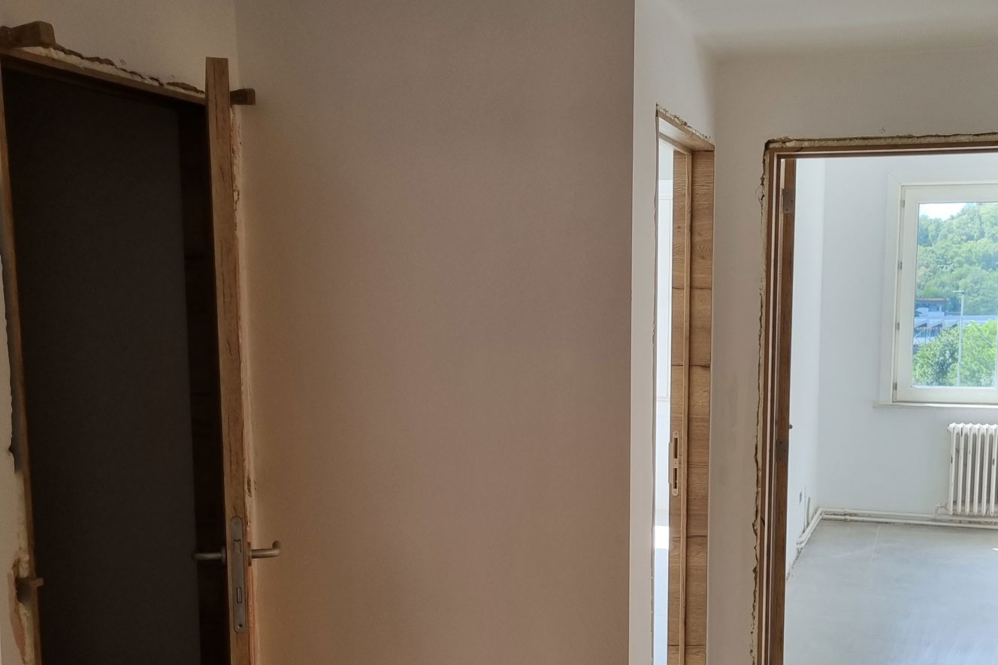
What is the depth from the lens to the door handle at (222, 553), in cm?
252.1
